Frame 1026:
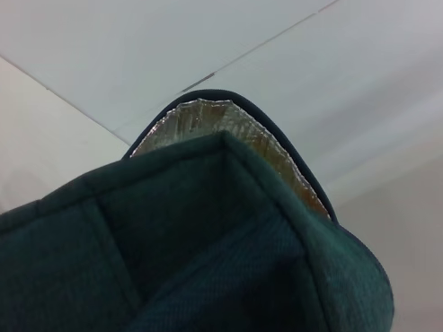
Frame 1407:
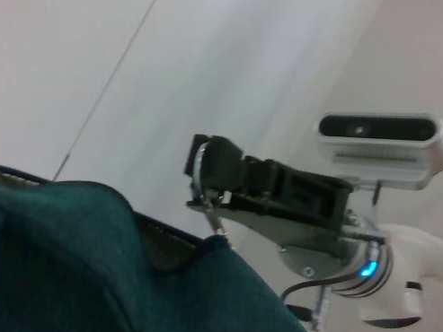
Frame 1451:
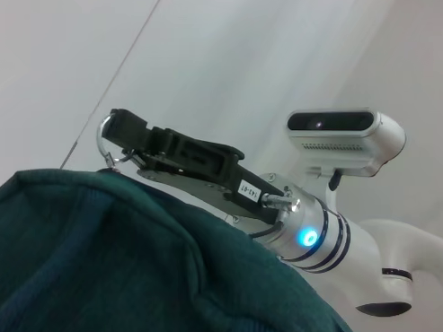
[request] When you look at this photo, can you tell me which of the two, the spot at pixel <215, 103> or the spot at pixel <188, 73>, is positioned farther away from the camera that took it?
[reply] Between the spot at pixel <215, 103> and the spot at pixel <188, 73>, the one lying at greater depth is the spot at pixel <215, 103>.
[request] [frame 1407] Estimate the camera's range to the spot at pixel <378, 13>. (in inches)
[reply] The spot at pixel <378, 13> appears at a camera distance of 70.1 inches.
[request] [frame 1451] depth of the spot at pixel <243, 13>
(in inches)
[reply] Measured from the camera, the spot at pixel <243, 13> is 36.7 inches away.
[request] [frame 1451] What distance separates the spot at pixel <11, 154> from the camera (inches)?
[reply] The depth at the spot at pixel <11, 154> is 24.3 inches.
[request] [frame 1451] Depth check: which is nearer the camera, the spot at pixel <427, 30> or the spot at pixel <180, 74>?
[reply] The spot at pixel <427, 30> and the spot at pixel <180, 74> differ in depth, and the closer of them is the spot at pixel <180, 74>.
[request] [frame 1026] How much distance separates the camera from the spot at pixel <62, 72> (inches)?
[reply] The spot at pixel <62, 72> lies at roughly 20.4 inches from the camera.
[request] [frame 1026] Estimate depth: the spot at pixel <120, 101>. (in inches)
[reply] The spot at pixel <120, 101> sits 23.8 inches from the camera.
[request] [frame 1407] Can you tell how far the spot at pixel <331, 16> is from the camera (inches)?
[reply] From the look of it, the spot at pixel <331, 16> is 53.9 inches from the camera.
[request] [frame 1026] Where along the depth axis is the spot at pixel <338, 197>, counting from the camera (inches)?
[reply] Seen from the camera, the spot at pixel <338, 197> lies at a depth of 59.8 inches.
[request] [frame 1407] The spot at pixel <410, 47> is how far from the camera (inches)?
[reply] The spot at pixel <410, 47> is at a depth of 68.8 inches.
